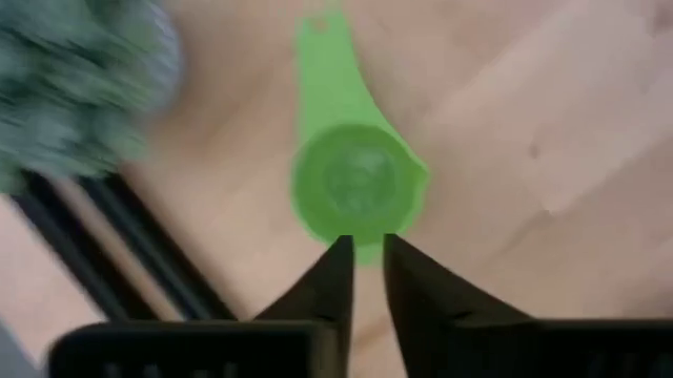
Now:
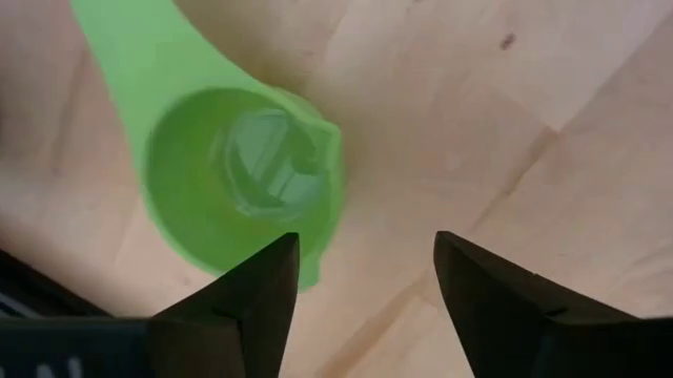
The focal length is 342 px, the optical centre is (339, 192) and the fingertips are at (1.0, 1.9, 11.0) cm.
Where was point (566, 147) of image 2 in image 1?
[554, 226]
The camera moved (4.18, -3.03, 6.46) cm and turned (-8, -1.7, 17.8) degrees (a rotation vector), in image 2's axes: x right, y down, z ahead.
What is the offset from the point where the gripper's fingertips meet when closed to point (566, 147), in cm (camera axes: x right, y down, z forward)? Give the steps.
Match in image 1: (554, 226)
Lens distortion: small
Corrected for the turn = (554, 226) rotated by (8, 1.7, -17.8) degrees = (563, 108)
Disparity in y = 108 - 147 = -39 px
Pixels from centre = 108 - 192 = -84 px
Depth = (focal length × move down - pixels from centre × move ahead) / disparity = (342 × (-3.03) - (-84) × 6.46) / (-39) = (-1036.26 - (-542.64)) / (-39) = -493.62 / (-39) = 12.7 cm
Right of the camera = (x - centre x) × depth / focal length = (566 - 339) × 12.7 / 342 = 8.4 cm
Down from the camera = (y - centre y) × depth / focal length = (147 - 192) × 12.7 / 342 = -1.7 cm
From the fingertips = (right, down, depth) - fingertips = (8.4, -1.7, 12.7) - (1.0, 1.9, 11.0) = (7.4, -3.6, 1.7) cm
Between the fingers? no
